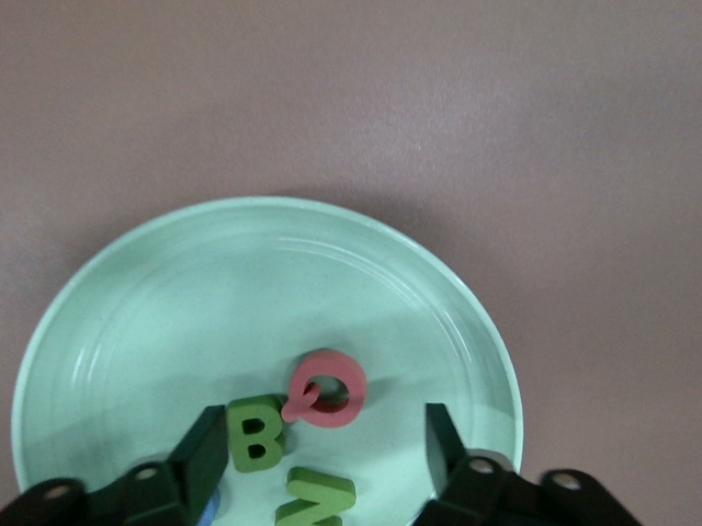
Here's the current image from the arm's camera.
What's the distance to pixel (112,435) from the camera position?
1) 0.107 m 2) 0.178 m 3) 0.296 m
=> 2)
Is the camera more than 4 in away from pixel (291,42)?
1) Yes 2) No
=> 1)
